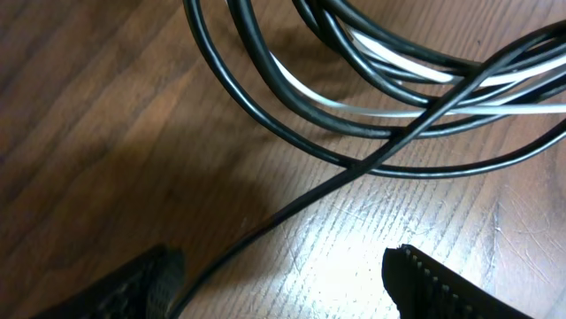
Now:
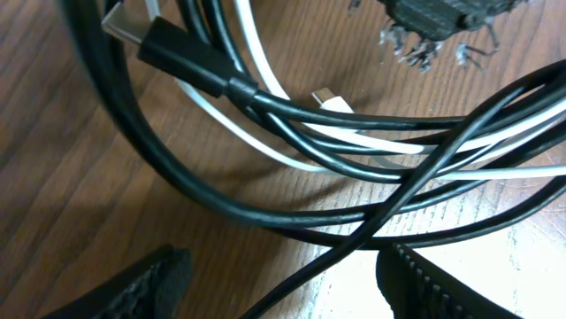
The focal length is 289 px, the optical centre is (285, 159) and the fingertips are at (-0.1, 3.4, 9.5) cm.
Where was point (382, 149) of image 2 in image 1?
[418, 73]
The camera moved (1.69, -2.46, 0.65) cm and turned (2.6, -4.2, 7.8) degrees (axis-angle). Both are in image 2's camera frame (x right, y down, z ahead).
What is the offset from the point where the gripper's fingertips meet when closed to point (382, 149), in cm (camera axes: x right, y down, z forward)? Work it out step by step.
Same point in image 1: (418, 73)
Lens distortion: small
With the camera's turn undone = (418, 73) rotated by (-2.6, 4.2, -7.8) degrees = (430, 65)
Disparity in y = 65 - 149 = -84 px
Pixels from centre = 65 - 159 = -94 px
Depth = (focal length * move down - pixels from centre * move ahead) / disparity = (289 * (-2.46) - (-94) * 0.65) / (-84) = (-710.94 - (-61.1)) / (-84) = -649.84 / (-84) = 7.7 cm
Right of the camera = (x - centre x) * depth / focal length = (382 - 285) * 7.7 / 289 = 2.6 cm
Down from the camera = (y - centre y) * depth / focal length = (149 - 159) * 7.7 / 289 = -0.3 cm
Offset = (right, down, depth) - fingertips = (2.6, -0.3, 7.7) - (-0.1, 3.4, 9.5) = (2.7, -3.7, -1.8) cm
If I closed now, would that point be between the fingertips? no
